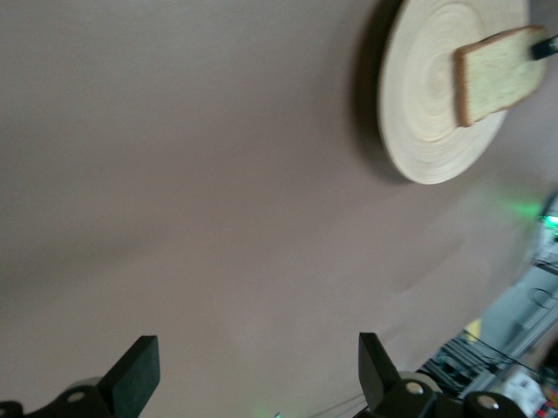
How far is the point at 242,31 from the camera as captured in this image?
323mm

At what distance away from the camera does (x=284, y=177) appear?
411 mm

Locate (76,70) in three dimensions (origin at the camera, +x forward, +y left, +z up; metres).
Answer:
(0.267, 0.164, 0.114)

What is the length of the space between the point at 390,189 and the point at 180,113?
0.34 meters

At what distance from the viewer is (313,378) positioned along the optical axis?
1.983 feet

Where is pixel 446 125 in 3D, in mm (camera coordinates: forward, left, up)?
(516, -253, 134)

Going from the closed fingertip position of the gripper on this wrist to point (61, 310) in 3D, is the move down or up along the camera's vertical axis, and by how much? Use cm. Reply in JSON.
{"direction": "down", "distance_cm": 3.3}

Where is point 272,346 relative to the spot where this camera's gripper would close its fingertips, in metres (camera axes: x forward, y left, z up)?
(0.348, 0.004, -0.141)

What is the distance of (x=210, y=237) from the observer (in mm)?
386

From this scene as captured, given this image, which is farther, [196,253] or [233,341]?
[233,341]

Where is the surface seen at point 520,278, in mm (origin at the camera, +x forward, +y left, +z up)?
(1012, -724, -198)

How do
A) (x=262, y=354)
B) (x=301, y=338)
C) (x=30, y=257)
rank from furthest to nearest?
(x=301, y=338), (x=262, y=354), (x=30, y=257)

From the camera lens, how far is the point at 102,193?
1.012 feet

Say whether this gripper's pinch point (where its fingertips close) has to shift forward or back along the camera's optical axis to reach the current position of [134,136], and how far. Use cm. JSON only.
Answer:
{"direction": "forward", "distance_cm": 14.2}

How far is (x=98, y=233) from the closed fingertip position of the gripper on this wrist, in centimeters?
22.9

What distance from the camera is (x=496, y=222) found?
2.541 feet

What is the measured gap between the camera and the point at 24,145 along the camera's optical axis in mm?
266

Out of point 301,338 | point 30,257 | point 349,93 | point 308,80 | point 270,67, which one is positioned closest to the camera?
point 30,257

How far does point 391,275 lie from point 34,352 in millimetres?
530

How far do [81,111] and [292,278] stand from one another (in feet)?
1.07

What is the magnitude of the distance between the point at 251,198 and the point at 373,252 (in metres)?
0.26

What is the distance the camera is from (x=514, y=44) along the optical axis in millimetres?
501

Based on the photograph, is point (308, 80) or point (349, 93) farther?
point (349, 93)

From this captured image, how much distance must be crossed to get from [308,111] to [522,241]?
0.83 metres

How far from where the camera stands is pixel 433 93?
1.550 ft

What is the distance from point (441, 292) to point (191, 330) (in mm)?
578

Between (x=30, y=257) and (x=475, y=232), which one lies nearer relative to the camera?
(x=30, y=257)
